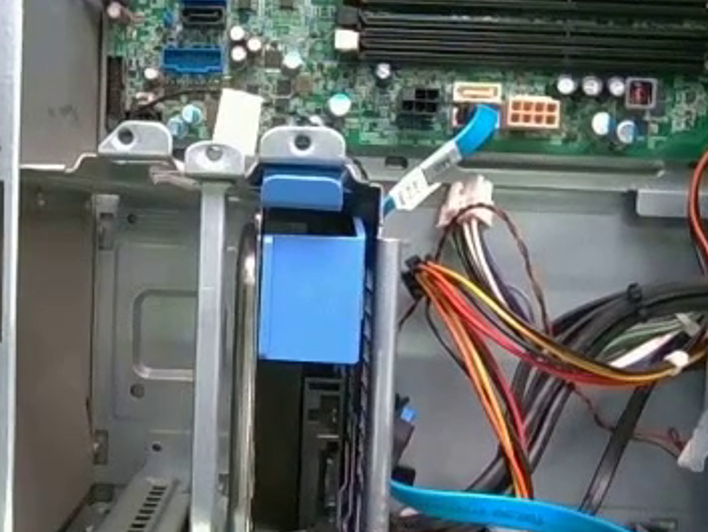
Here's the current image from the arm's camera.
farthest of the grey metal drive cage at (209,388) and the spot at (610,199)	The spot at (610,199).
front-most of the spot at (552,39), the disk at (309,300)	The disk at (309,300).
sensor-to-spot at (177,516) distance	269 millimetres.
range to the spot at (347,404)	173 millimetres.
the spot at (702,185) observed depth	315 millimetres.
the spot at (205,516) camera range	169 millimetres.
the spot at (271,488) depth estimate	171 millimetres.
